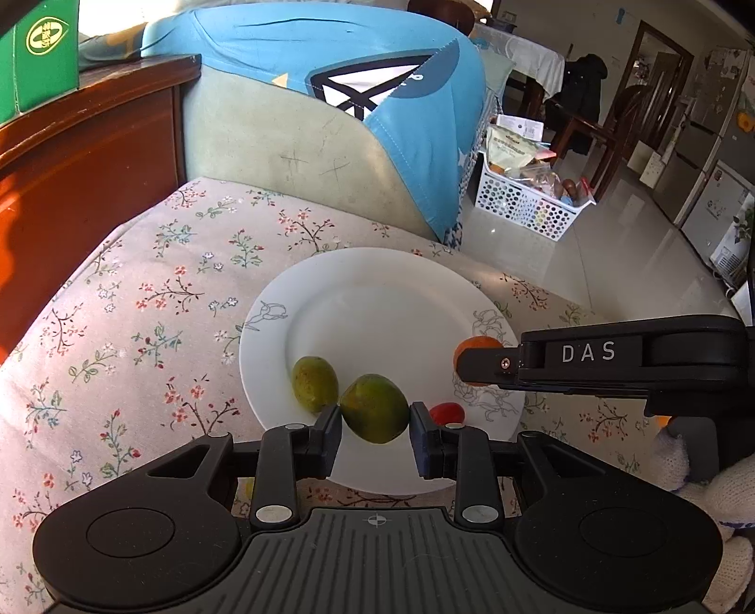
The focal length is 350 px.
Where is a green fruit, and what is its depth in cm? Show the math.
Location: (315, 384)
Opposite edges: (294, 394), (335, 372)
Size in pixels = sqrt((335 - 294)**2 + (394 - 372)**2) = 47 px
Physical size ~ 2.8 cm
Distance from the camera = focal length * physical size / size in pixels = 350 * 2.8 / 47 = 20.9 cm
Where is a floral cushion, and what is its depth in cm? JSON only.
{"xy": [142, 307], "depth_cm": 24.0}
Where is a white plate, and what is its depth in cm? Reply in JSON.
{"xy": [378, 293], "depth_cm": 28.6}
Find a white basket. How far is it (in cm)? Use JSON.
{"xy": [529, 201], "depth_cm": 107.3}
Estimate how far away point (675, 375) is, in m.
0.070
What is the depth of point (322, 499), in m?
0.182
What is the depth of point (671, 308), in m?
1.181
